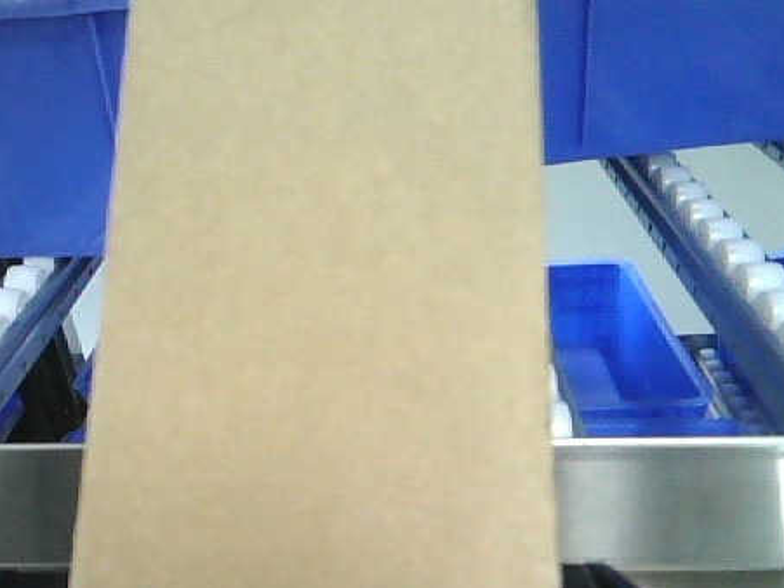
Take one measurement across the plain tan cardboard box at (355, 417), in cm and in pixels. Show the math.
Real span ≈ 4.6 cm
Edge pixels: (91, 417), (548, 417)
Span in the image = 548 − 91 = 457 px
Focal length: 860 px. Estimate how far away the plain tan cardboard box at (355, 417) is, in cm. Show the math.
Depth = focal length × real span / span in the image = 860 × 4.6 / 457 = 8.7 cm
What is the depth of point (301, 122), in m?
0.096
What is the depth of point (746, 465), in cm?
35.4
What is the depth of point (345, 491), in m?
0.086
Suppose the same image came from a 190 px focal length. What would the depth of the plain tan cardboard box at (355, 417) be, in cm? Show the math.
Depth = focal length × real span / span in the image = 190 × 4.6 / 457 = 1.9 cm
